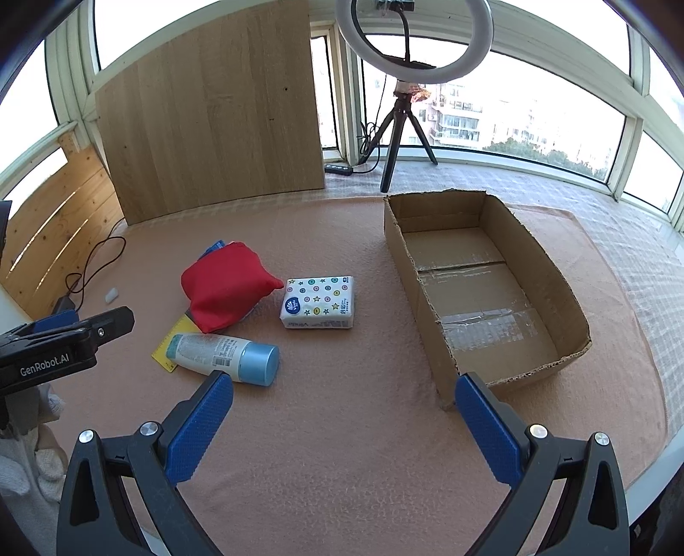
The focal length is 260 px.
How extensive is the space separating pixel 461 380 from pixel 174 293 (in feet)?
1.292

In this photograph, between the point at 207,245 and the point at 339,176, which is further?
the point at 339,176

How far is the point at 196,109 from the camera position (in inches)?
14.20

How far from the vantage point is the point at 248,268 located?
0.932ft

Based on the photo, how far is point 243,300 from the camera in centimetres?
26.7

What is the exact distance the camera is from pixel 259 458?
0.662 feet

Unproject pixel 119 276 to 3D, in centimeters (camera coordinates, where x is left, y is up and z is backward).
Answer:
(45.5, 4.1, -39.1)

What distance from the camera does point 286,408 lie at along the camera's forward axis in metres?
0.233

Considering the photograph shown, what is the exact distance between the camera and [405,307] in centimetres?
29.4

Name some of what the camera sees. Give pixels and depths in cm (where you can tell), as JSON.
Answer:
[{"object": "cardboard box", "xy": [573, 303]}, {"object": "pink mat", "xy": [342, 427], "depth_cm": 21.7}, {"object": "white bottle", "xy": [213, 352], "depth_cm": 24.5}]

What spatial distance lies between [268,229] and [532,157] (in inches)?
28.26

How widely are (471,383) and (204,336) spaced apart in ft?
0.874

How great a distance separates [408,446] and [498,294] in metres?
0.208

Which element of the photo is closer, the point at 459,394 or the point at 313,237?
the point at 459,394

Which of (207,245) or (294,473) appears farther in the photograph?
(207,245)

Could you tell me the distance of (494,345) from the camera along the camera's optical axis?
24.5 centimetres

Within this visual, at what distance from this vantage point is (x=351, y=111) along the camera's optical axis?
0.442 meters

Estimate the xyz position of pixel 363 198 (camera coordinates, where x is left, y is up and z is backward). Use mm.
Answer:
(-35, 171, -437)
